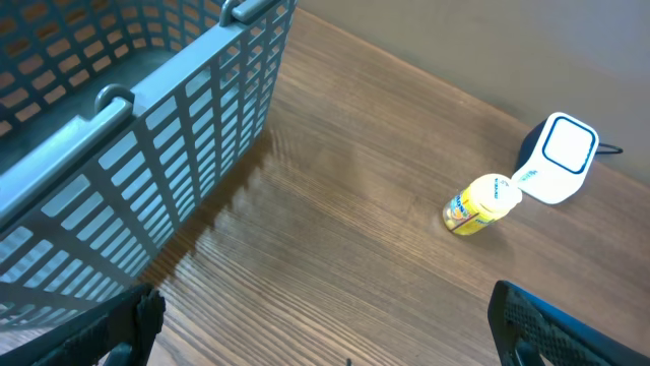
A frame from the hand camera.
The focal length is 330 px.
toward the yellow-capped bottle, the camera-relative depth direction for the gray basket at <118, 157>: farther
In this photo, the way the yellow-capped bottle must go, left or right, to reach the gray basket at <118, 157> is left.
